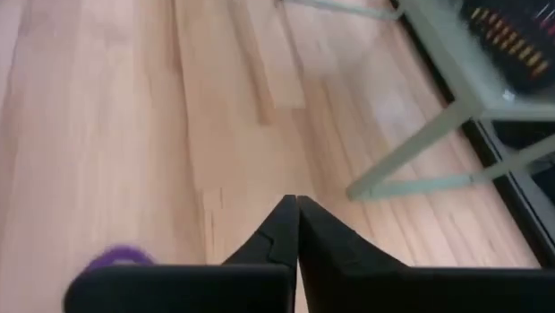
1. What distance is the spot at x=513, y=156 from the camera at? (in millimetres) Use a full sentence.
Measured from the camera, the spot at x=513, y=156 is 357 millimetres away.
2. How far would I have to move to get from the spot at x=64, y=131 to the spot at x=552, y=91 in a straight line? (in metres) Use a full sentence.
Going straight from the spot at x=64, y=131 to the spot at x=552, y=91 covers 0.344 metres.
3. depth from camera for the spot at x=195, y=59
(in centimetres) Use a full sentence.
In camera coordinates, the spot at x=195, y=59 has a depth of 31.0 centimetres.
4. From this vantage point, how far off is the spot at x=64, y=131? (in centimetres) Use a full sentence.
The depth of the spot at x=64, y=131 is 22.7 centimetres.
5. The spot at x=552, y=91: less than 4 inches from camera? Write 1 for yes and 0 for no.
0
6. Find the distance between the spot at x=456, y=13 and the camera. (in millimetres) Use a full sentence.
The camera sees the spot at x=456, y=13 at a depth of 223 millimetres.
